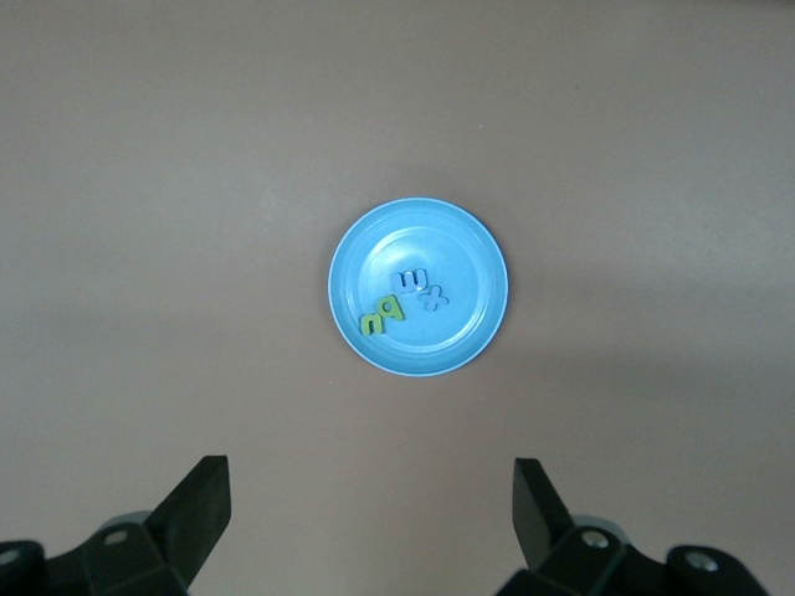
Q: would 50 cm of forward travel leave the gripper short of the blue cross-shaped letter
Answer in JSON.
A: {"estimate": false}
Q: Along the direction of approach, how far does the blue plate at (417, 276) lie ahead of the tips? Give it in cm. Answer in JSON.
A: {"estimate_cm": 39.4}
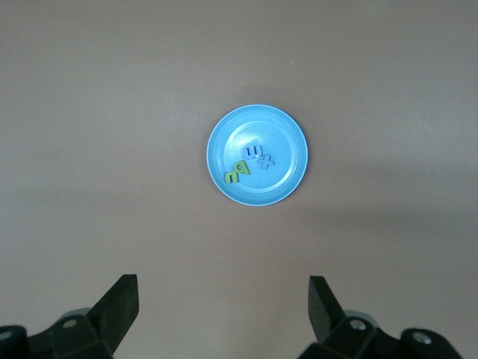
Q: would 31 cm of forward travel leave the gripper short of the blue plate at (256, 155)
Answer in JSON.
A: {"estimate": true}
